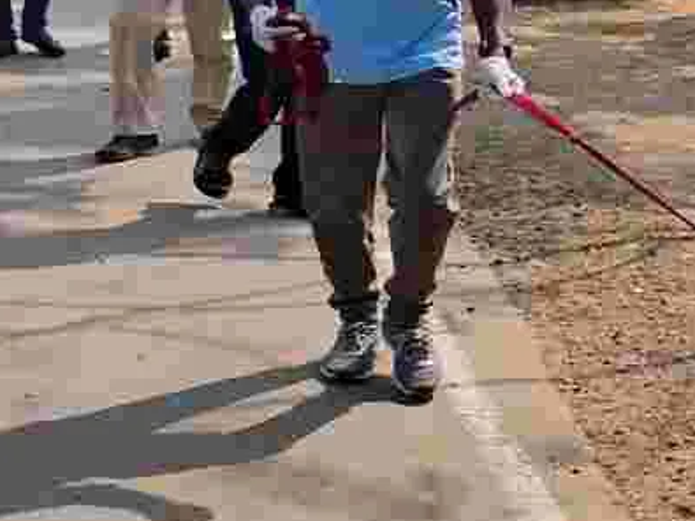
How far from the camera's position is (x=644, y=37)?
35.4 ft

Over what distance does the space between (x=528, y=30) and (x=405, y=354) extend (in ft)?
24.2

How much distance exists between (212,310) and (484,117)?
3324 millimetres

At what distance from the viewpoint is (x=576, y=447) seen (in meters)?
4.03

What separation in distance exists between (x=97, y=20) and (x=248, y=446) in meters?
7.25

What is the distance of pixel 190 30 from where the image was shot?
21.5 ft

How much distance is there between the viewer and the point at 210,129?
20.2 ft

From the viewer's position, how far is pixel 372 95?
4.11 meters

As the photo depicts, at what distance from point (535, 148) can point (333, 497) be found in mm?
3771

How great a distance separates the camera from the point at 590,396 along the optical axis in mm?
4358

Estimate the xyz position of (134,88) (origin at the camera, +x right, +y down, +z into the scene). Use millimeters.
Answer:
(-919, -755, 6711)

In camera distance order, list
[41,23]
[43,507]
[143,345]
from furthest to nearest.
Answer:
[41,23] → [143,345] → [43,507]

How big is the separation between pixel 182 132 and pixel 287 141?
62.4 inches

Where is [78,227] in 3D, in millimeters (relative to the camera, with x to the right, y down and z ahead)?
(-1006, -128, 5859)

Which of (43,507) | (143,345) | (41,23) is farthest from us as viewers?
(41,23)

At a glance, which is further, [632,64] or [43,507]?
[632,64]

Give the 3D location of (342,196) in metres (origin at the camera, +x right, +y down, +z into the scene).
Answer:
(-0.01, -0.18, 4.23)

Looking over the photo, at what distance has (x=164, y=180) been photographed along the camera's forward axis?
21.4ft

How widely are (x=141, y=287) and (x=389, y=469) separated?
5.26 feet

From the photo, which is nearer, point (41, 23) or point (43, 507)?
point (43, 507)

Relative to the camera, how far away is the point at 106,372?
4.51m

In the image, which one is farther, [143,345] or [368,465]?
[143,345]

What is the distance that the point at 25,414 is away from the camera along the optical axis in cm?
421
